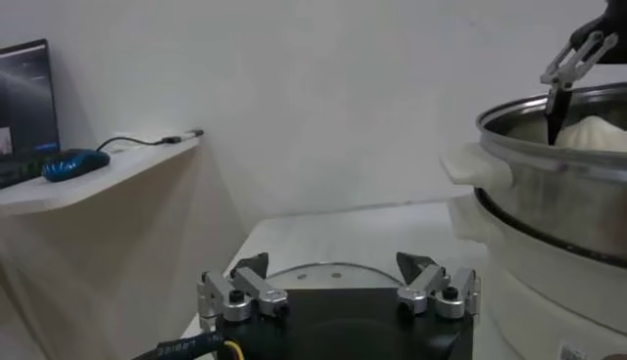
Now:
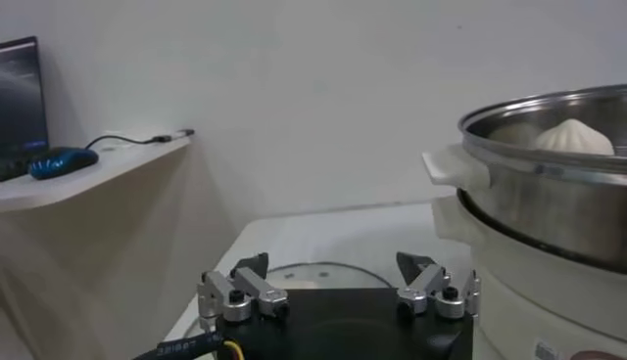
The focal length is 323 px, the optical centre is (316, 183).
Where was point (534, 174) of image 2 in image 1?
[558, 173]
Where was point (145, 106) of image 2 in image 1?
[154, 107]
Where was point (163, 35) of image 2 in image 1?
[171, 36]
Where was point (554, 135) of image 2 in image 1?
[575, 132]
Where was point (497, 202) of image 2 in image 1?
[519, 201]
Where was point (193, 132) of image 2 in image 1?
[202, 133]
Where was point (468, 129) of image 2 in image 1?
[486, 127]
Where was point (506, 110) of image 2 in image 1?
[525, 106]
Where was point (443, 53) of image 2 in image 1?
[454, 49]
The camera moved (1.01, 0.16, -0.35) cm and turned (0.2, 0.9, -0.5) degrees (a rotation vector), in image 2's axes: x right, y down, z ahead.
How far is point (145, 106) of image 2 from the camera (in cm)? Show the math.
Match in image 1: (154, 107)
Lens distortion: small
Without the rotation = (154, 107) rotated by (-0.2, -0.9, 0.5) degrees = (148, 106)
Disparity in x = 148 - 145 = 3 px, too small to triangulate
Estimated depth ≈ 70.4 cm
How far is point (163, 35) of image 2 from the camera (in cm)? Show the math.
Match in image 1: (171, 36)
Lens distortion: small
Without the rotation = (171, 36) rotated by (-0.2, -0.9, 0.5) degrees = (166, 35)
Disparity in x = 166 - 163 = 3 px, too small to triangulate
Estimated depth ≈ 64.7 cm
